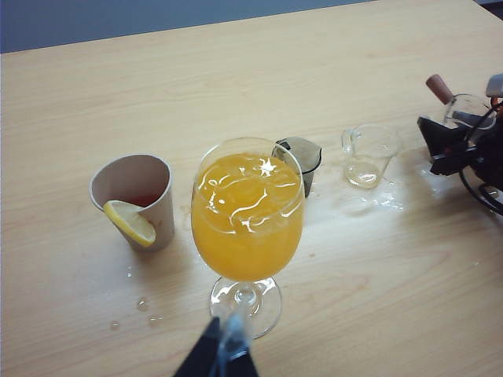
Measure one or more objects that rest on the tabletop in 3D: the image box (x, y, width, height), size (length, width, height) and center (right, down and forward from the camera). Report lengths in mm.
wine glass: [191, 137, 113, 202], [70, 69, 191], [-4, 57, 292] mm

